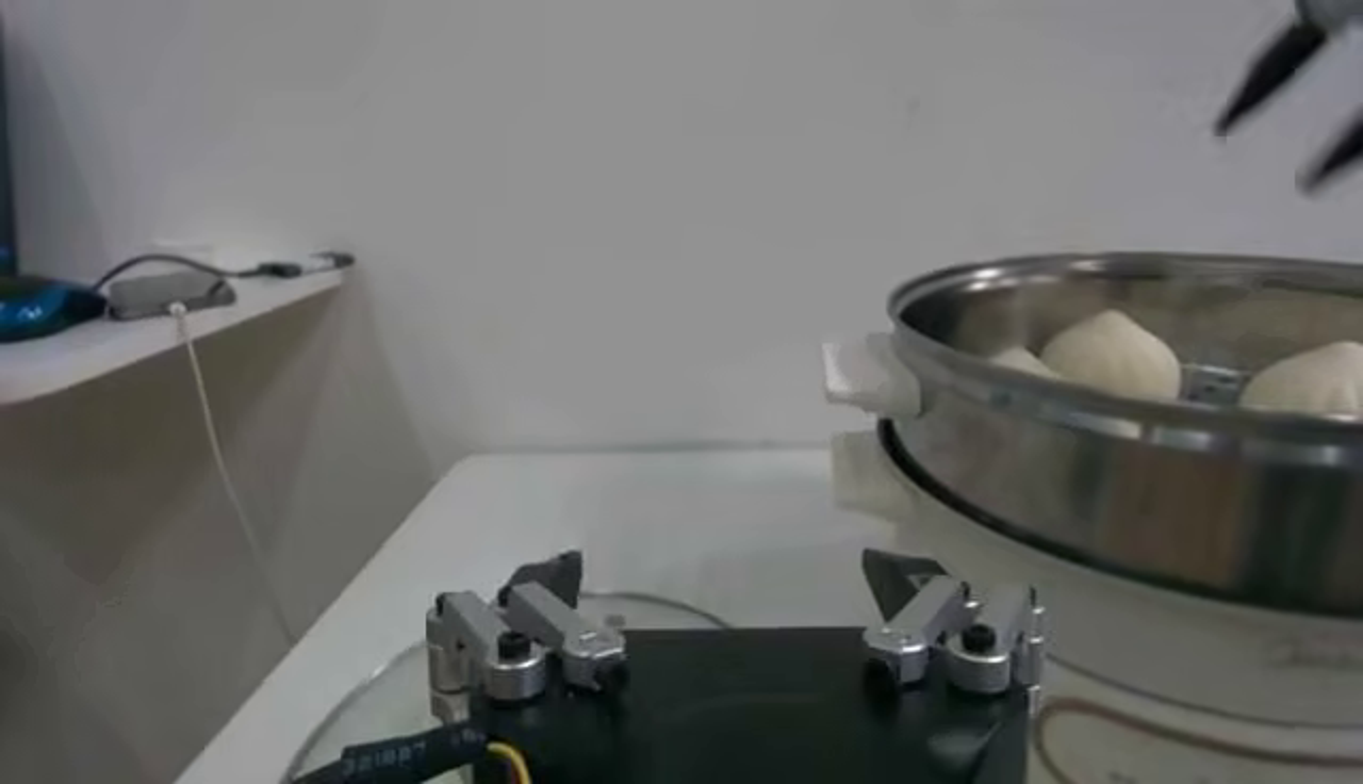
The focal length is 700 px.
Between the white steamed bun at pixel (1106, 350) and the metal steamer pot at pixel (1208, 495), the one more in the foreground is the metal steamer pot.
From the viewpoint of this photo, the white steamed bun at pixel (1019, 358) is thirty-nine centimetres away.
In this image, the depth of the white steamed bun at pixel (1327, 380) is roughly thirty-three centimetres.
